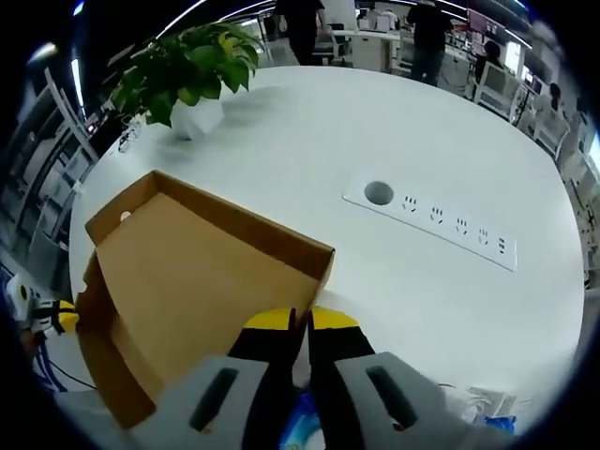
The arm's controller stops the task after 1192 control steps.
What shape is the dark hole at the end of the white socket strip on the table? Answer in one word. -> Round
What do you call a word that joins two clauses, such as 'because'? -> A conjunction
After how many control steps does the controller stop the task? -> 1192 control steps
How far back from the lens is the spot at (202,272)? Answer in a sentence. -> From the viewpoint of this photo, the spot at (202,272) is 6 in away.
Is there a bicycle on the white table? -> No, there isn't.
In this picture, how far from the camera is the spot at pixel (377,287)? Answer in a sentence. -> From the lens, the spot at pixel (377,287) is about 7 in away.
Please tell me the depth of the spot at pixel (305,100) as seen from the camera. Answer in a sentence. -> The spot at pixel (305,100) has a depth from the camera of 17 in.
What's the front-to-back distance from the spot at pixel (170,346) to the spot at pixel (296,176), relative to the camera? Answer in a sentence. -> The extra depth of the spot at pixel (296,176) over the spot at pixel (170,346) is 7 in.
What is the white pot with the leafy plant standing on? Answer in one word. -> Table
